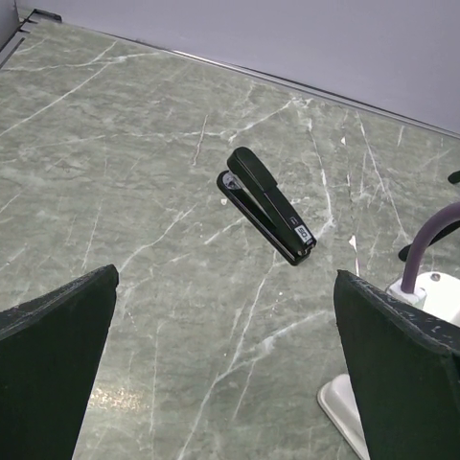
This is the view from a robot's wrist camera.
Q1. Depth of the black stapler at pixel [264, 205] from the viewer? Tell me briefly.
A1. Depth: 43.8 centimetres.

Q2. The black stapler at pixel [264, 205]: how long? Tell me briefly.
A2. Approximately 14.8 centimetres.

